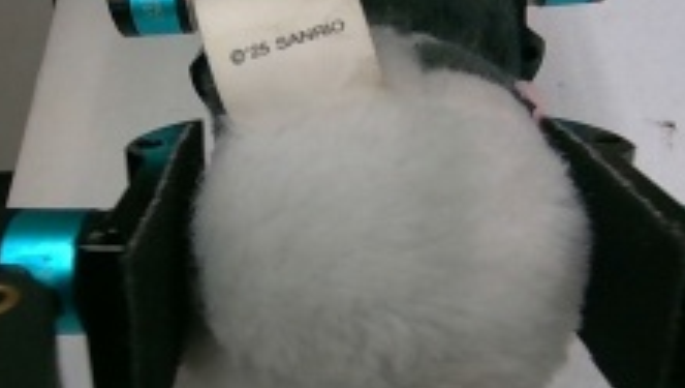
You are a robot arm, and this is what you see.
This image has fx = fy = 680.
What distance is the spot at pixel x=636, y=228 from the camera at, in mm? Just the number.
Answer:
78
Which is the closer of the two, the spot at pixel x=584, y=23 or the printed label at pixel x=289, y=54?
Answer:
printed label at pixel x=289, y=54
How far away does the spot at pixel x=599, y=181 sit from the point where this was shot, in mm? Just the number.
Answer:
87
